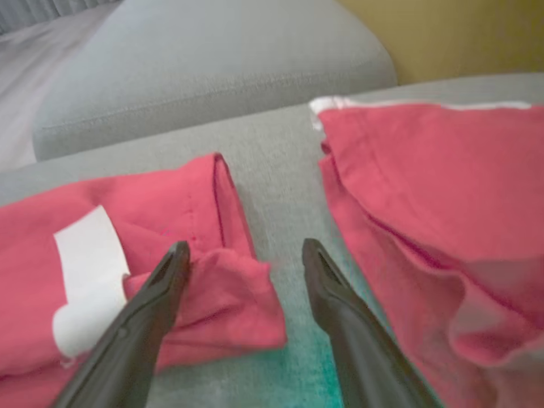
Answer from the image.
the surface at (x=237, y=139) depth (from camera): 22.1 centimeters
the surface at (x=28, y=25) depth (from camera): 260.2 centimeters
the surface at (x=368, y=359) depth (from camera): 6.0 centimeters
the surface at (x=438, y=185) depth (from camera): 11.3 centimeters
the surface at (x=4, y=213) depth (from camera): 12.8 centimeters
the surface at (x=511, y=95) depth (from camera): 25.4 centimeters
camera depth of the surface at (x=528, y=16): 33.4 centimeters
